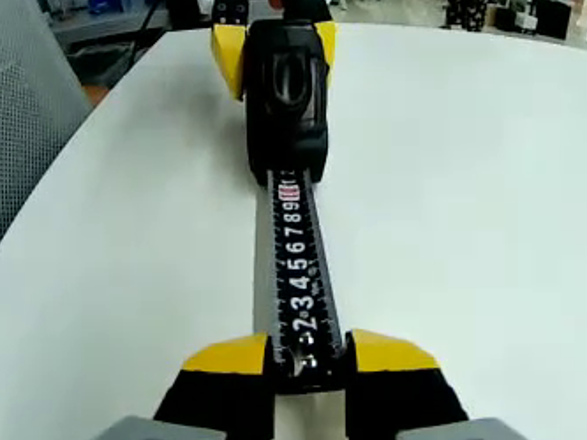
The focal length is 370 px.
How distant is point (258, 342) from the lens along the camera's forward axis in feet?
0.333

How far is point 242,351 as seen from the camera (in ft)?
0.318

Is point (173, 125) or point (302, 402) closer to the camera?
point (302, 402)

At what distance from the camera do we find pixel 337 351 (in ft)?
0.374

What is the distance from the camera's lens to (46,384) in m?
0.119

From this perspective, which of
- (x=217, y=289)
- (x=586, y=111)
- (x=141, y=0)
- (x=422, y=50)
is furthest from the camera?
(x=141, y=0)

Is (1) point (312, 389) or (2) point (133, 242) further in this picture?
(2) point (133, 242)

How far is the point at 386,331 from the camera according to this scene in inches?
5.76

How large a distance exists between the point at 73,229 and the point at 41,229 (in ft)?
0.077

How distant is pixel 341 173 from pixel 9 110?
250 mm

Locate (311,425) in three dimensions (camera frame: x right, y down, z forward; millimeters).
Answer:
(5, 74, 119)

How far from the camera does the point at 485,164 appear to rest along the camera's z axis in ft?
0.763

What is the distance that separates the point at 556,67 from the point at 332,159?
0.434m

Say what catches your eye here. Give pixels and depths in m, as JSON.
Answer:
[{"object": "blade", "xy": [295, 259], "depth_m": 0.152}]

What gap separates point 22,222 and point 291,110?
18.0 centimetres

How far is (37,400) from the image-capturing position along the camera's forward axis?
0.372 ft

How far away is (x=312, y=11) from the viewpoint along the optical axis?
9.11 inches

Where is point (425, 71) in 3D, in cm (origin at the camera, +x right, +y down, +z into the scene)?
(14.4, -15.9, 36.4)
